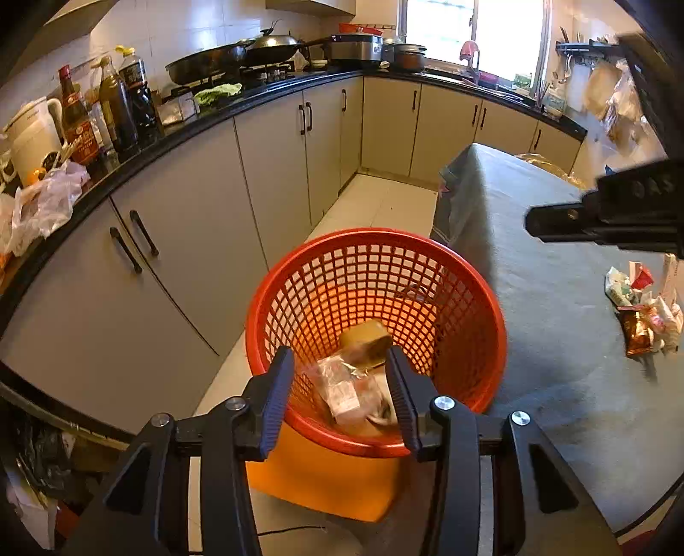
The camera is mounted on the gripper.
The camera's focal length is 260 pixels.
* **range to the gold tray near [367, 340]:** 30.9 cm
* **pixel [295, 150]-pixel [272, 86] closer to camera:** pixel [272, 86]
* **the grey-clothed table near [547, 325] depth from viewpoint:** 18.9 cm
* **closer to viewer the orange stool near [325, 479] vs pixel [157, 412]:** the orange stool near [325, 479]
